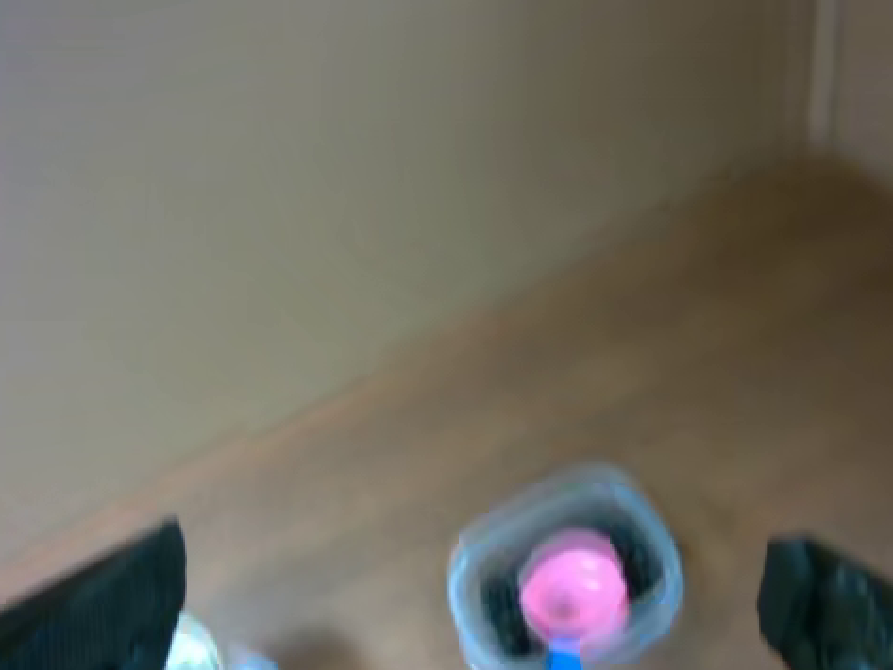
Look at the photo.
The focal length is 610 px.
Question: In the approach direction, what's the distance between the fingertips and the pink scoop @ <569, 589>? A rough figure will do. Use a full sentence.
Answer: Moving straight along its axis, the tool tip reaches the level of the pink scoop @ <569, 589> after 26 cm.

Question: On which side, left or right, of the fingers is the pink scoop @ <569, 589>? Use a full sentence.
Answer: To reach the pink scoop @ <569, 589>, the hand has to go right.

